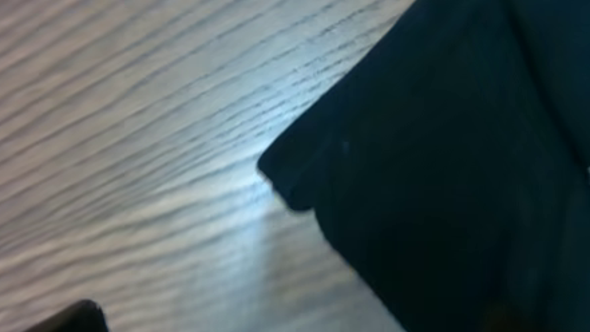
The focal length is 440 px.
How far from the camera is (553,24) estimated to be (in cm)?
17.0

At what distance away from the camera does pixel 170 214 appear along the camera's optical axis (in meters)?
0.203

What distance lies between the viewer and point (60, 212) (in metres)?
0.210

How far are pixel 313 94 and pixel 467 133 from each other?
0.068 meters

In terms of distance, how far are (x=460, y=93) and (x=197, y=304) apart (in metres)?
0.151

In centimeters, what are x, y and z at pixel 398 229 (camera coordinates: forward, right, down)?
(19.0, 4.5, 2.8)

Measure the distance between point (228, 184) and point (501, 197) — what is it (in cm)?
11.9

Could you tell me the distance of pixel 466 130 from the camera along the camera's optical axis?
184 mm

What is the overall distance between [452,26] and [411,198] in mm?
74

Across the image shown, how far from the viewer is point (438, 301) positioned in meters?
0.188

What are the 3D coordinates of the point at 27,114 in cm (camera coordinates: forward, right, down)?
(21.1, -13.2, -2.5)

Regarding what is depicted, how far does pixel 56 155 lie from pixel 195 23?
3.68 inches

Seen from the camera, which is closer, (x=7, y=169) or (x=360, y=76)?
(x=360, y=76)

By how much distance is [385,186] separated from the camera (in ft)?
0.621

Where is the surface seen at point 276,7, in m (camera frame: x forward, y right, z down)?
(0.196, -0.008, -0.072)

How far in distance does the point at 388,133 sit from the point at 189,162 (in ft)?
0.300

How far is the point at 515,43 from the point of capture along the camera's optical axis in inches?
6.98

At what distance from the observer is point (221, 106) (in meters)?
0.200

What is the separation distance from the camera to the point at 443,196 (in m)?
0.187

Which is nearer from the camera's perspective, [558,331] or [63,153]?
[558,331]
